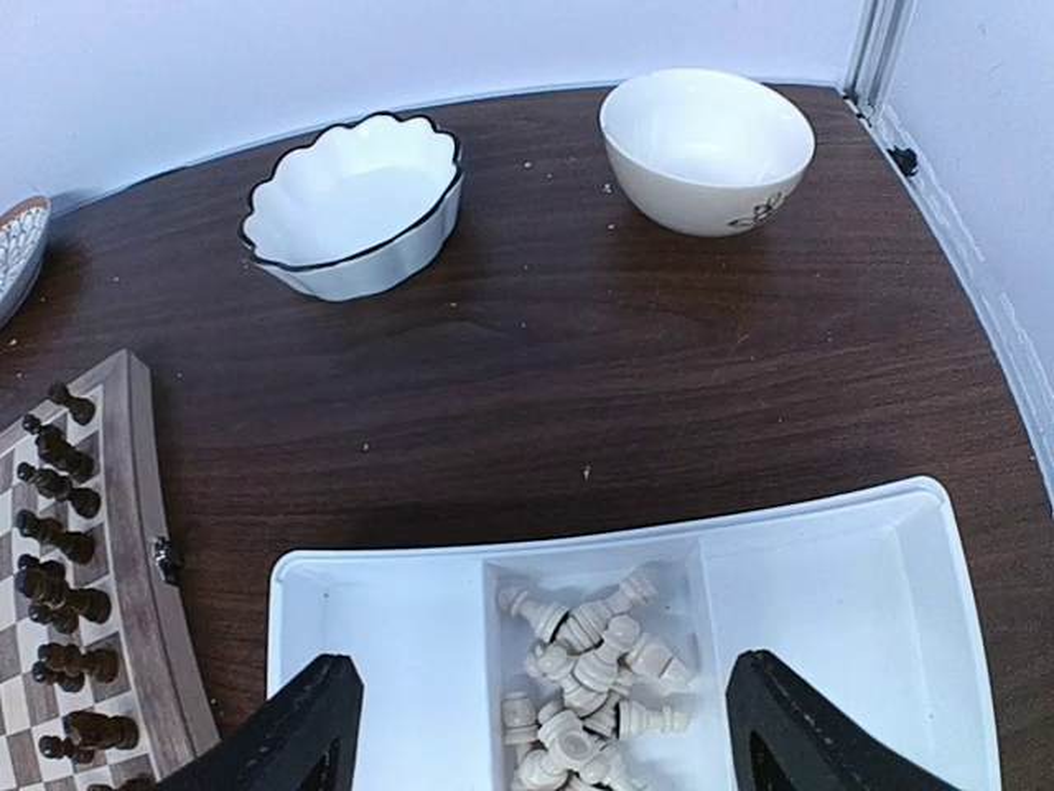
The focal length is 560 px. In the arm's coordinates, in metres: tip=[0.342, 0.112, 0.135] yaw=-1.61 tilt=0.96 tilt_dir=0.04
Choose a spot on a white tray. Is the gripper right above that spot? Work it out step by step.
White tray: pixel (850, 584)
Where the gripper would land: (578, 692)
Gap right in the image ≈ 0.117 m
Gap up in the image ≈ 0.033 m
Image right, in the arm's axes = (cos(yaw), sin(yaw)) = (cos(-1.61), sin(-1.61)) = (-0.039, -0.999)
Image up, in the arm's axes = (-sin(yaw), cos(yaw)) = (0.999, -0.039)
Move = gap right × image right + gap up × image up = 0.117 × (-0.039, -0.999) + 0.033 × (0.999, -0.039) = (0.028, -0.118) m
Target = tip + move = (0.342, 0.112) + (0.028, -0.118) = (0.370, -0.006) m
Length of the move = √(0.028² + (-0.118)²) = 0.121 m
Lined up (within 0.02 m)? 0.121 ≥ 0.02, so no
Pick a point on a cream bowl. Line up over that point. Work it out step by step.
Cream bowl: pixel (712, 149)
Where the gripper would land: (578, 692)
Gap right in the image ≈ 0.098 m
Gap up in the image ≈ 0.288 m
Image right, in the arm's axes = (cos(yaw), sin(yaw)) = (cos(-1.61), sin(-1.61)) = (-0.039, -0.999)
Image up, in the arm's axes = (-sin(yaw), cos(yaw)) = (0.999, -0.039)
Move = gap right × image right + gap up × image up = 0.098 × (-0.039, -0.999) + 0.288 × (0.999, -0.039) = (0.284, -0.109) m
Target = tip + move = (0.342, 0.112) + (0.284, -0.109) = (0.626, 0.003) m
Length of the move = √(0.284² + (-0.109)²) = 0.304 m
Already lined up (within 0.02 m)? 0.304 ≥ 0.02, so no
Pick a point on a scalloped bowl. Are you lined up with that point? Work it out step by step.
Scalloped bowl: pixel (353, 215)
Where the gripper would land: (578, 692)
Gap right in the image ≈ -0.134 m
Gap up in the image ≈ 0.273 m
Image right, in the arm's axes = (cos(yaw), sin(yaw)) = (cos(-1.61), sin(-1.61)) = (-0.039, -0.999)
Image up, in the arm's axes = (-sin(yaw), cos(yaw)) = (0.999, -0.039)
Move = gap right × image right + gap up × image up = -0.134 × (-0.039, -0.999) + 0.273 × (0.999, -0.039) = (0.278, 0.123) m
Target = tip + move = (0.342, 0.112) + (0.278, 0.123) = (0.620, 0.235) m
Length of the move = √(0.278² + 0.123²) = 0.304 m
Lined up (within 0.02 m)? 0.304 ≥ 0.02, so no
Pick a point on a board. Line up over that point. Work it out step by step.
Board: pixel (158, 691)
Where the gripper would land: (578, 692)
Gap right in the image ≈ -0.184 m
Gap up in the image ≈ -0.019 m
Image right, in the arm's axes = (cos(yaw), sin(yaw)) = (cos(-1.61), sin(-1.61)) = (-0.039, -0.999)
Image up, in the arm's axes = (-sin(yaw), cos(yaw)) = (0.999, -0.039)
Move = gap right × image right + gap up × image up = -0.184 × (-0.039, -0.999) + (-0.019) × (0.999, -0.039) = (-0.012, 0.185) m
Target = tip + move = (0.342, 0.112) + (-0.012, 0.185) = (0.330, 0.297) m
Length of the move = √((-0.012)² + 0.185²) = 0.185 m
Already lined up (within 0.02 m)? 0.185 ≥ 0.02, so no
